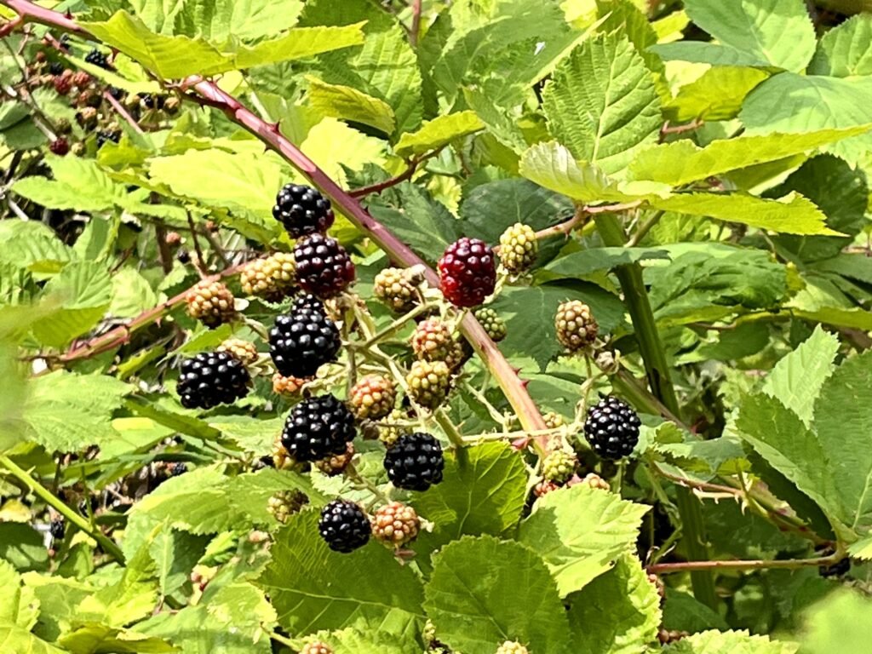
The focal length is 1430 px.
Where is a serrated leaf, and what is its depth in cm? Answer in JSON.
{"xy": [727, 153], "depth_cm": 41.8}
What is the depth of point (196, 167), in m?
0.52
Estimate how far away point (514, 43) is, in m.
0.54
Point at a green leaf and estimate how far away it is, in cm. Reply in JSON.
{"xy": [209, 53], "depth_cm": 43.9}
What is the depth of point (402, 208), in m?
0.49
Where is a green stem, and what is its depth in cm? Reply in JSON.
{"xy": [661, 392], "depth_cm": 56.3}
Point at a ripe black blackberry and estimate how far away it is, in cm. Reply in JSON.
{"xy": [212, 380], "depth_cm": 40.4}
